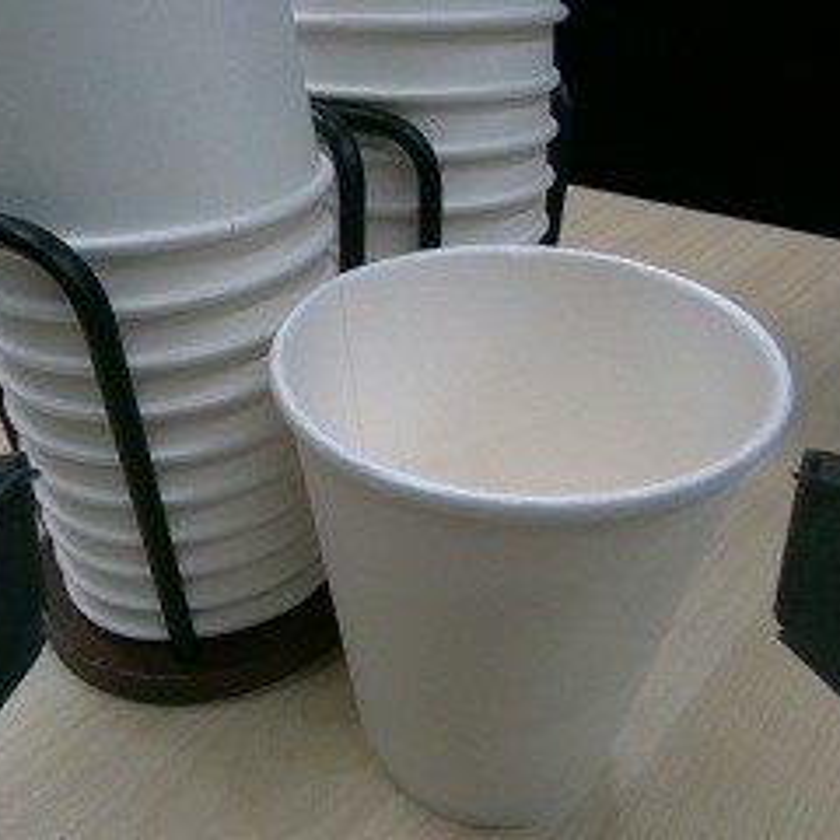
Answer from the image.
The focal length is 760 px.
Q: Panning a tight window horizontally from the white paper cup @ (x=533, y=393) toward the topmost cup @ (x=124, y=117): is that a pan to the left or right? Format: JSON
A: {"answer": "left"}
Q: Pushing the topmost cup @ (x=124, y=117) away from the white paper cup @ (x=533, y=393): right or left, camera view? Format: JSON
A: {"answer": "left"}
